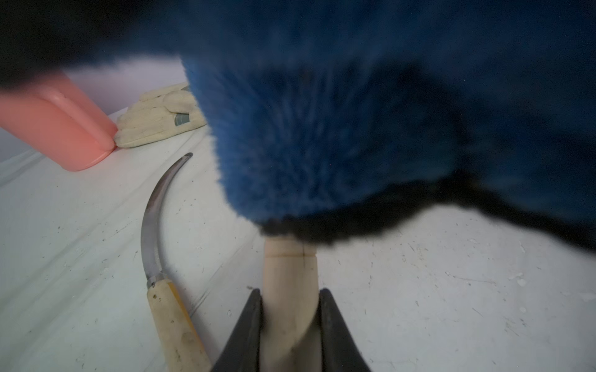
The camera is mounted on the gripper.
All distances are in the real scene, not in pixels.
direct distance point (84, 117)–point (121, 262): 181 millimetres
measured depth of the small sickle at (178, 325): 157 millimetres
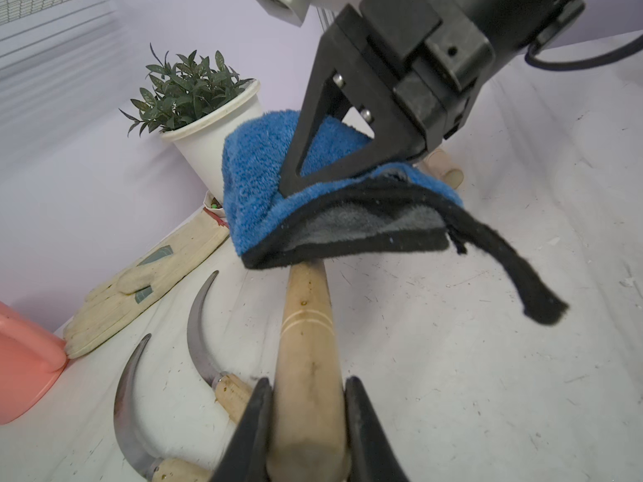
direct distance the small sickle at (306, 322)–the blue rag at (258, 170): 89 millimetres
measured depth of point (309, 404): 73 millimetres
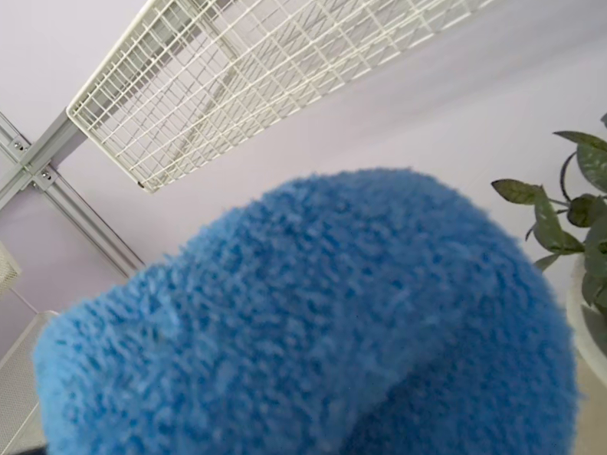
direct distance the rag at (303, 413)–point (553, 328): 45 millimetres
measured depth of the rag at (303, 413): 66 millimetres
